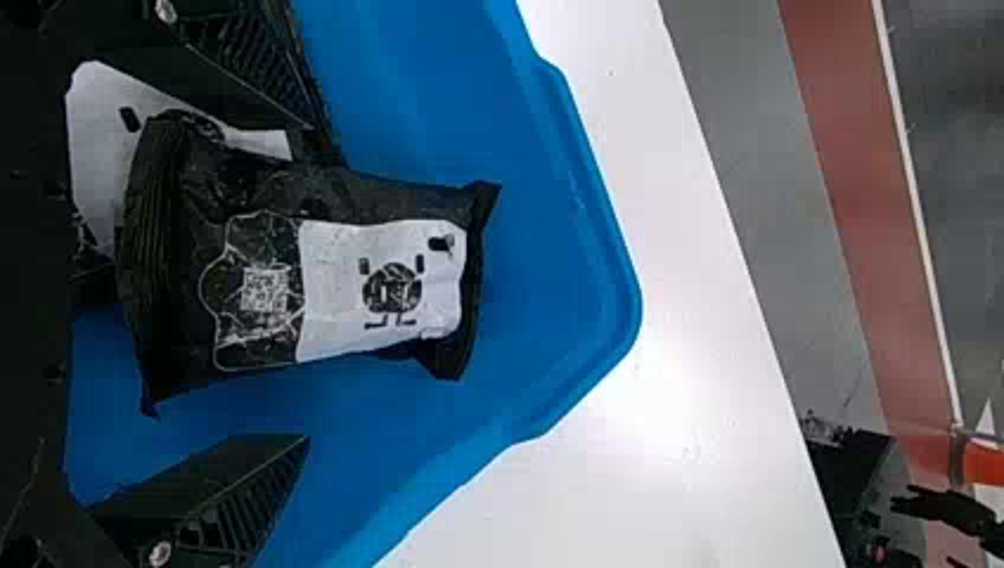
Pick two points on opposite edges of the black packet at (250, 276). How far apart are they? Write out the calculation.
True span ≈ 12.5 cm
Edges: (119, 255), (476, 312)
Span in pixels = √((476 − 119)² + (312 − 255)²) = 362 px
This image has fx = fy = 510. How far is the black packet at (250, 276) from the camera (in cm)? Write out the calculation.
Distance from the camera = focal length × true span ÷ span in pixels = 510 × 12.5 ÷ 362 = 17.6 cm
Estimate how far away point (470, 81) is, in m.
0.208
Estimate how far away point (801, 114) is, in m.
1.989
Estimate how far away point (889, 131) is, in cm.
251.2
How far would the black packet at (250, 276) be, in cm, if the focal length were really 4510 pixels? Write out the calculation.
Distance from the camera = focal length × true span ÷ span in pixels = 4510 × 12.5 ÷ 362 = 155.7 cm
